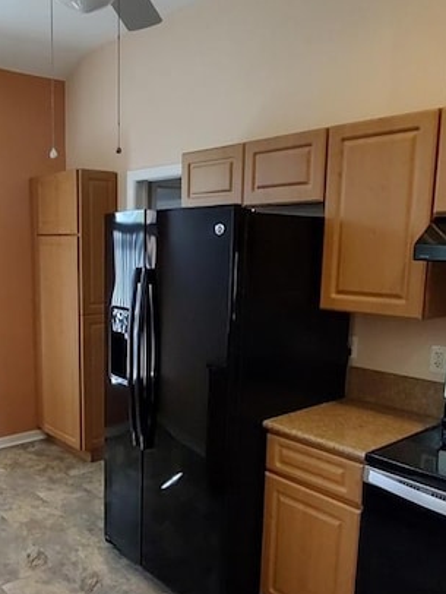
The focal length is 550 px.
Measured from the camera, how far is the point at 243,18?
312 centimetres

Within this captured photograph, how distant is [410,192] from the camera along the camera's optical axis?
2.15 meters

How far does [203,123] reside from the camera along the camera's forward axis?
3369 mm

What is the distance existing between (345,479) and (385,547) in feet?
0.85

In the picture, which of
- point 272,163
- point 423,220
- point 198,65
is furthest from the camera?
point 198,65

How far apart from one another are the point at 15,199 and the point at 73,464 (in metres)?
2.06

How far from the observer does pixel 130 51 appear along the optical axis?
3787 millimetres

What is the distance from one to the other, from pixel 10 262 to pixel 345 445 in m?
3.02

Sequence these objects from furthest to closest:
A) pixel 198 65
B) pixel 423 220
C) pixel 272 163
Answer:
1. pixel 198 65
2. pixel 272 163
3. pixel 423 220

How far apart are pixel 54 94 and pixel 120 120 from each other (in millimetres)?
825

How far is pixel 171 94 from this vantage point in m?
3.56

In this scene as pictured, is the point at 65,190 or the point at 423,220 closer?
the point at 423,220

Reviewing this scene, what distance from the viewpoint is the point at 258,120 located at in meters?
3.08

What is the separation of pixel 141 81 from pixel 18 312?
1.92 metres

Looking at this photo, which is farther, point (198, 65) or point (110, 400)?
point (198, 65)

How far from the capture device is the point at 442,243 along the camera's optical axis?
1976mm

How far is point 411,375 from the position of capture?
252 centimetres

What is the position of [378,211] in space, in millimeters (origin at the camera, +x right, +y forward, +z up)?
(574, 2243, 316)

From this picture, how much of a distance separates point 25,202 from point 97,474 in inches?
84.3

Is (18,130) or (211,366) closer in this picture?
(211,366)

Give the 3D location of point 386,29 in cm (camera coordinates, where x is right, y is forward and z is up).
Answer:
(67, 257, 113)

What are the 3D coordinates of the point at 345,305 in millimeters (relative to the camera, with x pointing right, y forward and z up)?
(487, 2359, -44)

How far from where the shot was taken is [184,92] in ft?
11.4
